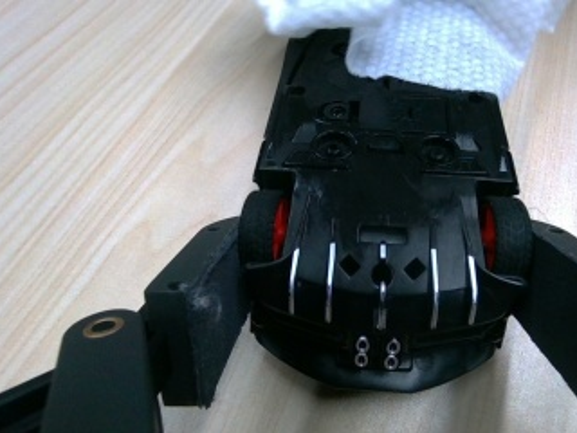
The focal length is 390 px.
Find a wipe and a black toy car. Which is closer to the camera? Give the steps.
Wipe: at (449, 44), depth ≈ 12.7 cm
Black toy car: at (384, 239), depth ≈ 7.7 cm
Compare the depths: 7.7 < 12.7
Closer to the camera: black toy car
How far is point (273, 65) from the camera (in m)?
0.175
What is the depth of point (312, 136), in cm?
9.4
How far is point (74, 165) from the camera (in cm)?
15.0
